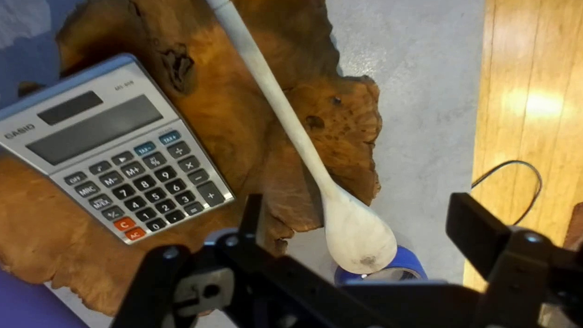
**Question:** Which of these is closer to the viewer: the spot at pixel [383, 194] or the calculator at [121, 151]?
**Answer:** calculator at [121, 151]

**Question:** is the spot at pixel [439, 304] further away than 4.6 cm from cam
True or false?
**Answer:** true

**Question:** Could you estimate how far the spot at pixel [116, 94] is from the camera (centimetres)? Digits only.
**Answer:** 19.9

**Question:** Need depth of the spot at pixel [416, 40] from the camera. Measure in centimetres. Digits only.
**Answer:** 26.0

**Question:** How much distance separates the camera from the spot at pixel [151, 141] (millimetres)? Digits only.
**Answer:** 229

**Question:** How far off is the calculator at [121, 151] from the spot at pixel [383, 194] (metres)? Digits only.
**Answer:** 0.236

